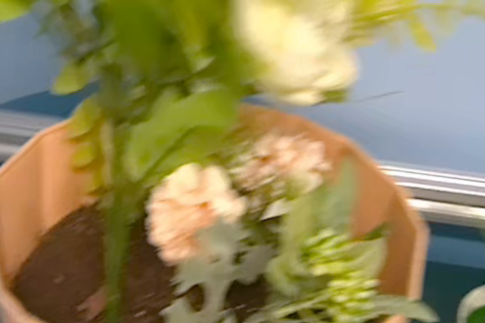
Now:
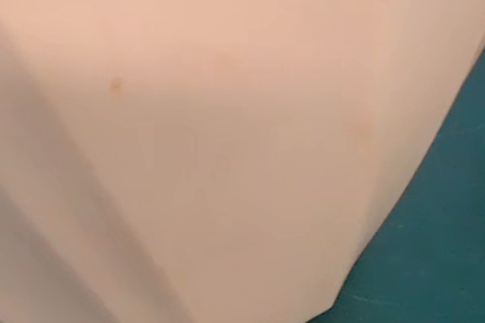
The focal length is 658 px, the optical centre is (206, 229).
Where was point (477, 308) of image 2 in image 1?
out of view
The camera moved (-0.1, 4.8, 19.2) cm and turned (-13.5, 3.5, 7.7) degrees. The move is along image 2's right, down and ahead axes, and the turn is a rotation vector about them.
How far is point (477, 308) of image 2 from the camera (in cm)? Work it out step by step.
Same point in image 1: out of view, so can't triangulate
Depth by eye ≈ 18.3 cm
